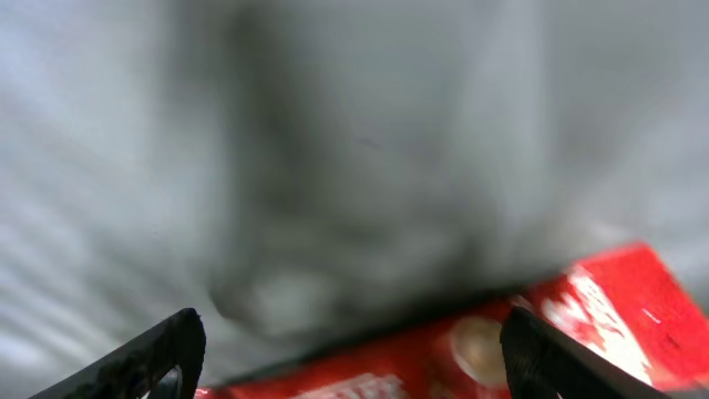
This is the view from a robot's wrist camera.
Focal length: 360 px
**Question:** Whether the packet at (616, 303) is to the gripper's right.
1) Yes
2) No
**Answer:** 1

